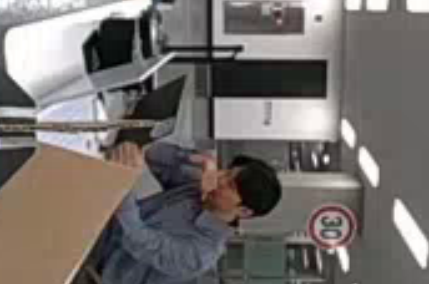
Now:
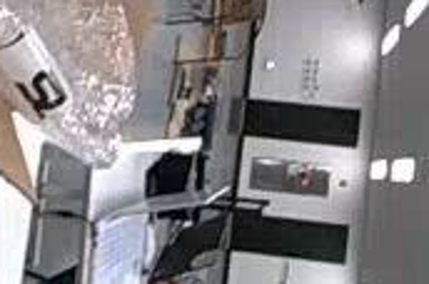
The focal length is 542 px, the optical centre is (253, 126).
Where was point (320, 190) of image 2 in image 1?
[296, 27]
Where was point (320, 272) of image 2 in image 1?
[303, 108]
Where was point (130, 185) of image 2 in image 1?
[66, 64]
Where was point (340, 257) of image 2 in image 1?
[321, 92]
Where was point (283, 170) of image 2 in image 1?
[256, 11]
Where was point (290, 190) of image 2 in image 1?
[266, 31]
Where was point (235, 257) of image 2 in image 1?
[218, 103]
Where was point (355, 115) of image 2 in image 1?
out of view
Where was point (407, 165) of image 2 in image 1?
out of view
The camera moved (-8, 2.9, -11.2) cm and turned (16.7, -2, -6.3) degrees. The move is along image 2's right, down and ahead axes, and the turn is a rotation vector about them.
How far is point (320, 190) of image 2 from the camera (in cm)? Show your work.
Match in image 1: (296, 27)
Lens distortion: small
With the camera's turn undone = (296, 27) rotated by (-16.7, 2, 6.3) degrees = (317, 192)
Disparity in x = 317 − 320 = -3 px, too small to triangulate
Depth by eye ≈ 974.7 cm
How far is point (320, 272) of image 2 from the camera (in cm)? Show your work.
Match in image 1: (303, 108)
Lens distortion: small
With the camera's turn undone = (303, 108) rotated by (-16.7, 2, 6.3) degrees = (317, 276)
Disparity in y = 276 − 272 = 4 px, too small to triangulate
Depth by eye ≈ 1001.2 cm
